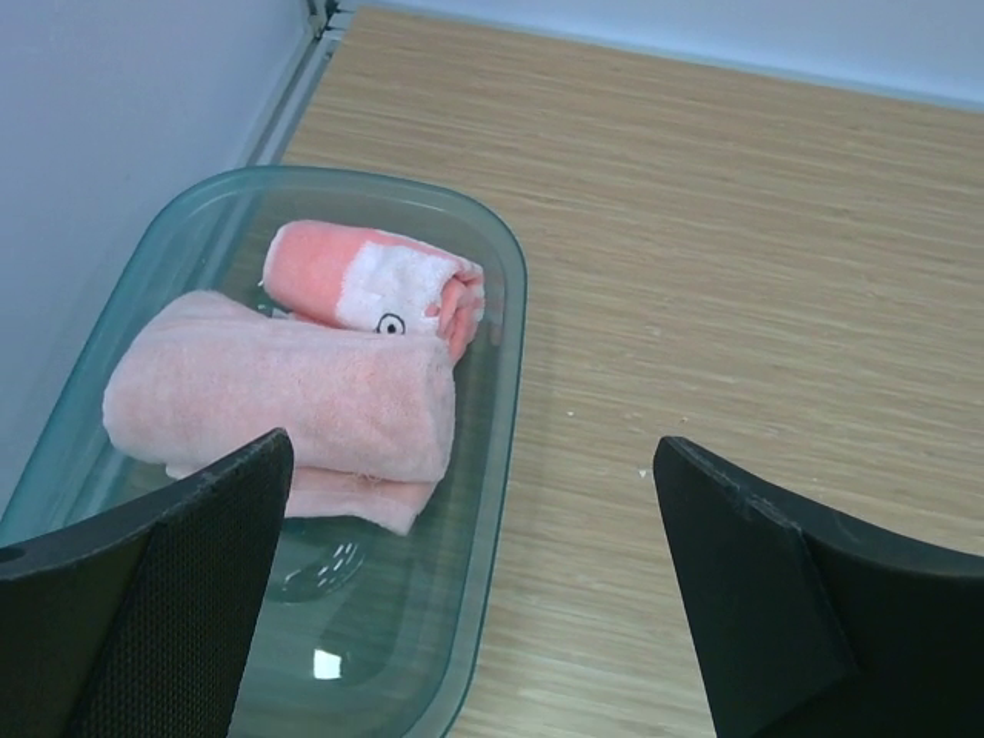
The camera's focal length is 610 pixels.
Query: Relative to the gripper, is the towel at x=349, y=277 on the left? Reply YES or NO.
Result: YES.
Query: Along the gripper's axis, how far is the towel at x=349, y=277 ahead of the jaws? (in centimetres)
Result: The towel at x=349, y=277 is 22.1 cm ahead.
